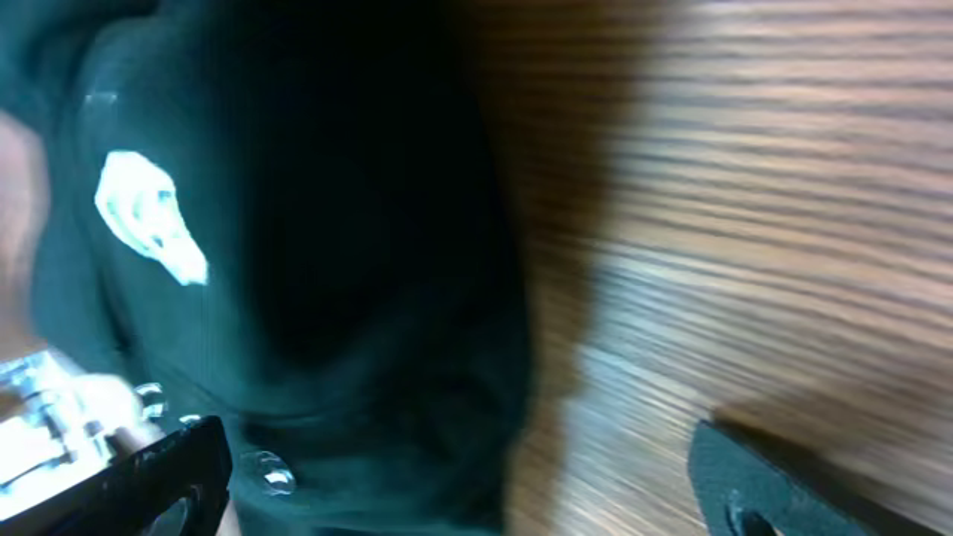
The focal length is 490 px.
- As seen in the picture, which way should the gripper move horizontally to make room between itself and the small white logo? Answer in JSON.
- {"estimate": "right"}
- Is the black fabric @ column 346, row 344 sitting left or right of the small white logo in the photo? Answer in JSON.
- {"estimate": "right"}
- To steer the gripper away from the small white logo, which vertical direction in the image is correct? Answer in JSON.
- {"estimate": "down"}
